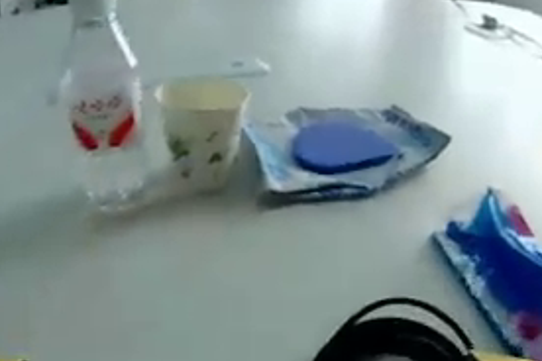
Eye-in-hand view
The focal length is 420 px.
Which direction should a lid resting on the blue tissue pack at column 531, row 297 be shifted in the image to cover the white paper cup instead, left or right? left
Placing cropped thumbnails of the blue tissue pack and the white paper cup side by side in their original left-to-right order, which would be at the right end, the blue tissue pack or the white paper cup? the blue tissue pack
Working up from the photo's lower edge, would the blue tissue pack be met later than the white paper cup? no
Plotting raw top-origin pixel (x, y) centers on a standard y-up chart, which point sits nearer the chart's bottom, the blue tissue pack or the white paper cup? the white paper cup
